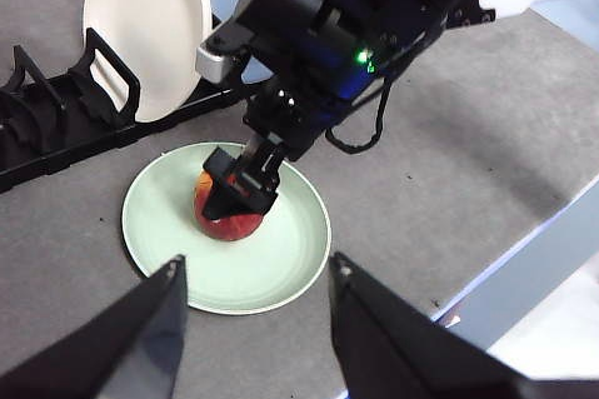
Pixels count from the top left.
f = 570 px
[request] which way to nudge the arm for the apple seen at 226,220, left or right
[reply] Left
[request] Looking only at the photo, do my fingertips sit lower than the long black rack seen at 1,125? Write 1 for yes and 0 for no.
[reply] 1
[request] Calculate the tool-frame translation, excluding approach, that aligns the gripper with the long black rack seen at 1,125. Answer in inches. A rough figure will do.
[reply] Left 9 inches, down 3 inches
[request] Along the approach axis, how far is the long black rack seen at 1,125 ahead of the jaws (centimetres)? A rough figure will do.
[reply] Around 37 centimetres
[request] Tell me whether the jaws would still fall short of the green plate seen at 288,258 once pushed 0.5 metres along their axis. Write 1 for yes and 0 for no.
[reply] 0
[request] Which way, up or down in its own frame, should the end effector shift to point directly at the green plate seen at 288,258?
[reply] Down
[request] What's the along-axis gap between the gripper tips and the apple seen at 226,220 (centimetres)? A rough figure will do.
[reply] Around 34 centimetres
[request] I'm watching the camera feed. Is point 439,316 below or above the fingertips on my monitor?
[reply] Below
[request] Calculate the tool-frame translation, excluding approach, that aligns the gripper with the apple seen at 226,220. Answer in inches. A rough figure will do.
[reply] Left 1 inch, down 6 inches
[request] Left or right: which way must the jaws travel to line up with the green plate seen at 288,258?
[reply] Right
